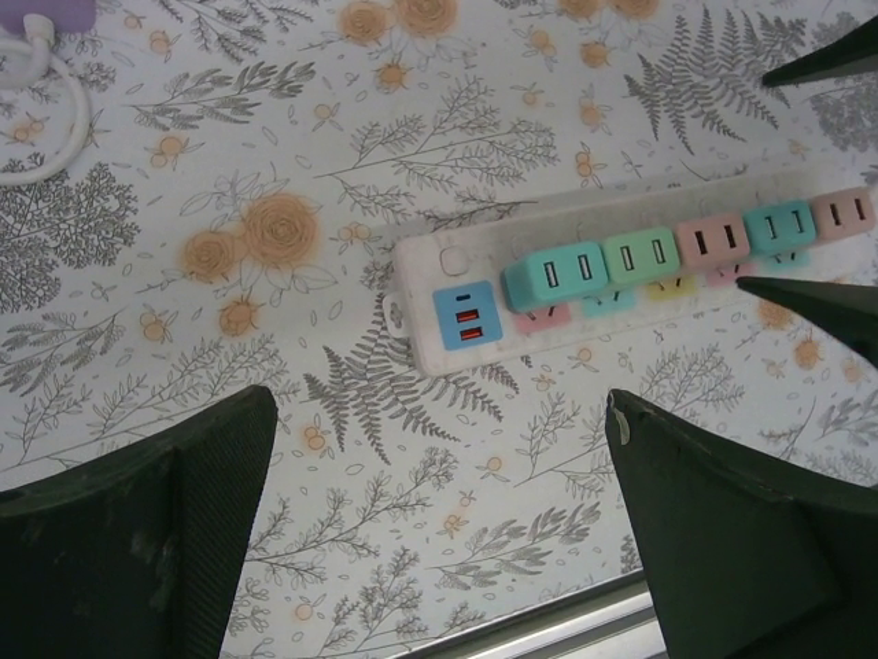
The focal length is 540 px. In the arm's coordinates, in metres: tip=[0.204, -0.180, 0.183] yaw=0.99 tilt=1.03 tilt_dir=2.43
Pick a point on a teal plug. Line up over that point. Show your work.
Teal plug: pixel (556, 275)
Spot straight below the gripper: (381, 404)
Gap right in the image ~ 0.076 m
Gap up in the image ~ 0.061 m
Image right, in the arm's axes = (cos(yaw), sin(yaw)) = (cos(0.99), sin(0.99)) = (0.549, 0.836)
Image up, in the arm's axes = (-sin(yaw), cos(yaw)) = (-0.836, 0.549)
Move = gap right * image right + gap up * image up = 0.076 * (0.549, 0.836) + 0.061 * (-0.836, 0.549) = (-0.009, 0.097) m
Target = tip + move = (0.204, -0.180) + (-0.009, 0.097) = (0.195, -0.083) m
Length of the move = sqrt((-0.009)**2 + 0.097**2) = 0.097 m
Lined up to begin with (within 0.02 m)? 0.097 >= 0.02, so no
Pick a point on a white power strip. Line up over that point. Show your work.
White power strip: pixel (458, 257)
Spot straight below the gripper: (381, 404)
Gap right in the image ~ 0.038 m
Gap up in the image ~ 0.080 m
Image right, in the arm's axes = (cos(yaw), sin(yaw)) = (cos(0.99), sin(0.99)) = (0.549, 0.836)
Image up, in the arm's axes = (-sin(yaw), cos(yaw)) = (-0.836, 0.549)
Move = gap right * image right + gap up * image up = 0.038 * (0.549, 0.836) + 0.080 * (-0.836, 0.549) = (-0.046, 0.076) m
Target = tip + move = (0.204, -0.180) + (-0.046, 0.076) = (0.158, -0.104) m
Length of the move = sqrt((-0.046)**2 + 0.076**2) = 0.089 m
Lined up to begin with (within 0.02 m)? 0.089 >= 0.02, so no
